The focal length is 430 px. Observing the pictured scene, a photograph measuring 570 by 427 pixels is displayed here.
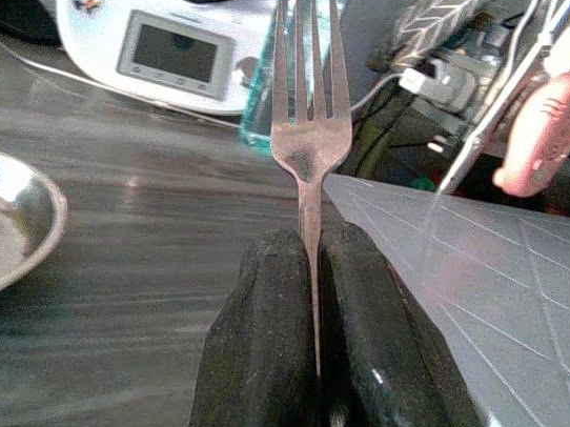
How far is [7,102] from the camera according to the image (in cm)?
40.2

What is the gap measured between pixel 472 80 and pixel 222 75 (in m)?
0.365

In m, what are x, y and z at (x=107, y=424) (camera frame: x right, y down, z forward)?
(-0.073, 0.087, 0.171)

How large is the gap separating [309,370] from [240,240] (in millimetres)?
264

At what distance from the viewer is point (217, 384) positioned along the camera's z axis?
60 mm

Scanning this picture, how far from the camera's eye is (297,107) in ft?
0.422

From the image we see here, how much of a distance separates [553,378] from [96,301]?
0.983 feet

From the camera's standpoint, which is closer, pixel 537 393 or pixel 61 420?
pixel 61 420

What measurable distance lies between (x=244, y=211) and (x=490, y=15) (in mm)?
561

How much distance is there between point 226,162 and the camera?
1.456 ft

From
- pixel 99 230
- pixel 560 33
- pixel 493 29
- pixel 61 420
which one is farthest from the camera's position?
pixel 493 29

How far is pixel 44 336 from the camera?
0.638ft

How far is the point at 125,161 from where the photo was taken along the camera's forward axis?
1.228 feet

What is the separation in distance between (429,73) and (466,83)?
69 mm

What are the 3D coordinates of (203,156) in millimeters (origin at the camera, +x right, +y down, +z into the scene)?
(-85, -60, 438)

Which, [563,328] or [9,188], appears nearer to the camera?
[9,188]

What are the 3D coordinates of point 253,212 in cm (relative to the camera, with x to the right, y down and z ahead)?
(-2.7, -0.1, 36.6)

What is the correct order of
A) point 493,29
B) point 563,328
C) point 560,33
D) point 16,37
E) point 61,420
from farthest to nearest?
point 493,29 → point 16,37 → point 560,33 → point 563,328 → point 61,420

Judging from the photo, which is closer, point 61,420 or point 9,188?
point 61,420

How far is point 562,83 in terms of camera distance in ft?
1.596

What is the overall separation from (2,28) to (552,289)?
750 mm

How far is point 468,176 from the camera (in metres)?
0.598

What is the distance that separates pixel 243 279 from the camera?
7.5cm
